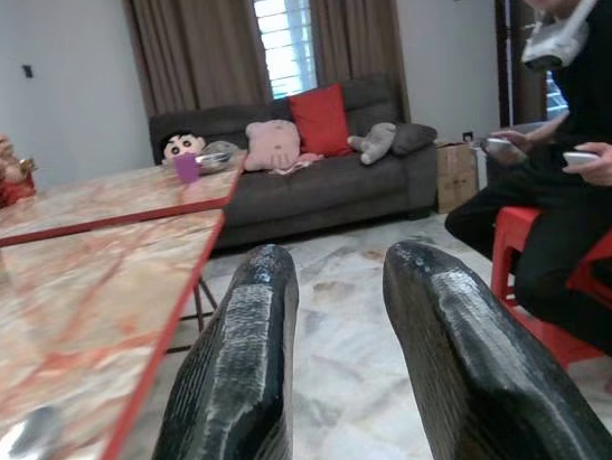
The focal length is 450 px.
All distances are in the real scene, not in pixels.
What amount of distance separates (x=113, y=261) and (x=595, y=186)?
1.091 metres

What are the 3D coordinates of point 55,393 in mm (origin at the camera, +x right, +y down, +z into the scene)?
(-223, 146, 394)

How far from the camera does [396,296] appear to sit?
9.3cm

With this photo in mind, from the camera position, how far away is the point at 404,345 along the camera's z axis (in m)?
0.093

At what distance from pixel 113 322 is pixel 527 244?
3.249 feet

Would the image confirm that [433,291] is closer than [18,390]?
Yes

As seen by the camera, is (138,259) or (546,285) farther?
(546,285)

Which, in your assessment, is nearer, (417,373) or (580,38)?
(417,373)

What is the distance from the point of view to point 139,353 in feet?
1.445

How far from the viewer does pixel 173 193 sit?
48.02 inches

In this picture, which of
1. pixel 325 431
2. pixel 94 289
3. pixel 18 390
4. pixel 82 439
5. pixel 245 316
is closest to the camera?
pixel 245 316

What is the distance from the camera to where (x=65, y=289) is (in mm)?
651

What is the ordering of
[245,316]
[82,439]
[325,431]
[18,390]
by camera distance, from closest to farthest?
[245,316]
[82,439]
[18,390]
[325,431]

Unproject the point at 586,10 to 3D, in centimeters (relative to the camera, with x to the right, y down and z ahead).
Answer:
(63.7, -49.8, 102.9)

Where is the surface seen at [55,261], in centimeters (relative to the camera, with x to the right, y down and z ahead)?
(-45.4, 5.6, 79.9)

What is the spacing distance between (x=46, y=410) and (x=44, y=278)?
443 mm

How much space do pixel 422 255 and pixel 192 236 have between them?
756mm

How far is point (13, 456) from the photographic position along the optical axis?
12.19 inches

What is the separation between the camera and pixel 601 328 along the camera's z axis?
43.51 inches

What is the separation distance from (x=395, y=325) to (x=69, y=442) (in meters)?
0.332

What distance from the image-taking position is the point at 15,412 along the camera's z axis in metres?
0.377

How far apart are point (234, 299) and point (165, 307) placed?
0.496 m

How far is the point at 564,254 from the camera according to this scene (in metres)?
1.062
